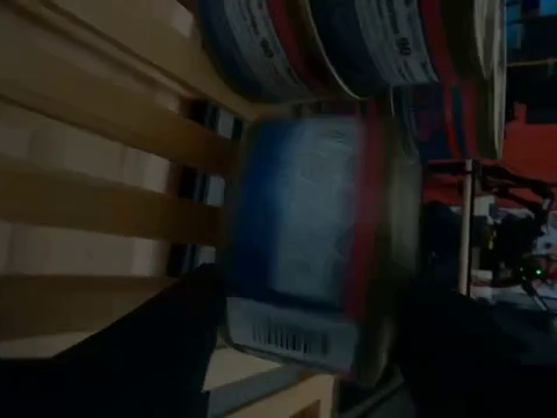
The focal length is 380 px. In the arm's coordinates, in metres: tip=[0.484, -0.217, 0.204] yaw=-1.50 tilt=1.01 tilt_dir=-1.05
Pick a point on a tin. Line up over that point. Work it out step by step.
Tin: pixel (313, 251)
Going straight down, the gripper lands at: (200, 264)
Error right in the picture ≈ -0.021 m (measured parallel to the ground, though from here the point appears right of the landing spot)
Error up in the picture ≈ 0.009 m
Picture right, in the arm's axes = (cos(yaw), sin(yaw)) = (cos(-1.50), sin(-1.50)) = (0.071, -0.997)
Picture up, in the arm's axes = (-sin(yaw), cos(yaw)) = (0.997, 0.071)
Move = error right · picture right + error up · picture up = -0.021 · (0.071, -0.997) + 0.009 · (0.997, 0.071) = (0.007, 0.022) m
Target = tip + move = (0.484, -0.217) + (0.007, 0.022) = (0.491, -0.195) m
Distance to move = √(0.007² + 0.022²) = 0.023 m
Lined up before the move (within 0.02 m)? 0.023 ≥ 0.02, so no
